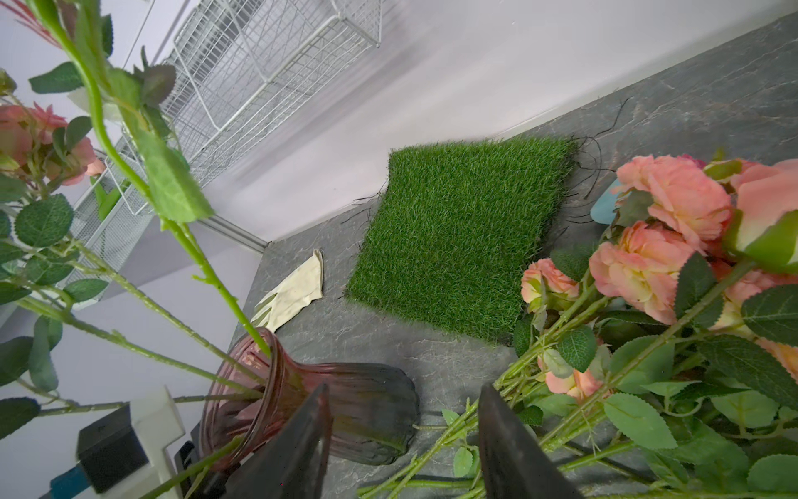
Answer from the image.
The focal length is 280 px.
Which of the vase at [375, 413] or the green stem at [705, 302] does not have the other one to its left, from the camera's view?

The vase.

Between the vase at [375, 413] and the green stem at [705, 302], which has the smaller pixel column number, counting from the image's left edge: the green stem at [705, 302] or the vase at [375, 413]?

The vase.

If you moved straight from the lens to each object at the same pace, which trip, to the green stem at [705, 302] or the vase at [375, 413], would be slower?

The vase.

